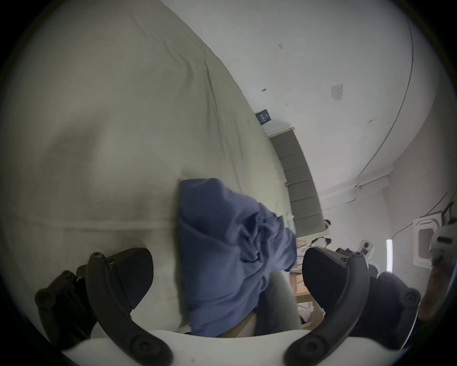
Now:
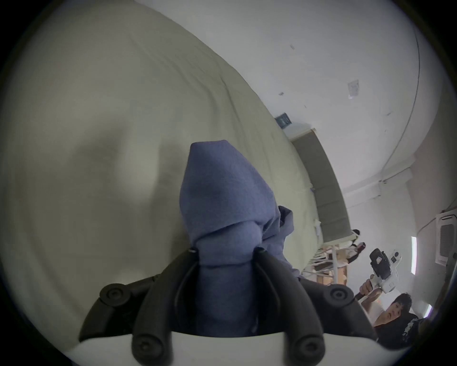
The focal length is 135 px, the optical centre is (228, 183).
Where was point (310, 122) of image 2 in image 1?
[290, 120]
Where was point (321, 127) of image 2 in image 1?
[300, 127]
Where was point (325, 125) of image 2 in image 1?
[304, 125]
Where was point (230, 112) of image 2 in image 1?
[204, 82]
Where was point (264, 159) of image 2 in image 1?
[235, 132]
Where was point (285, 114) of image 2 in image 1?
[265, 110]
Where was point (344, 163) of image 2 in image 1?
[320, 166]
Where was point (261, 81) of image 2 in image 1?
[245, 75]
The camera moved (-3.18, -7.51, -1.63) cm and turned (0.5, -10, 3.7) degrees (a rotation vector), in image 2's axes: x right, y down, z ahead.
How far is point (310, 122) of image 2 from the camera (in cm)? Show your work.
Match in image 1: (290, 120)
Lens distortion: too large to triangulate
Estimated depth ≈ 122.4 cm
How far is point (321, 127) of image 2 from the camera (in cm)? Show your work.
Match in image 1: (300, 127)
Lens distortion: too large to triangulate
Estimated depth ≈ 127.8 cm
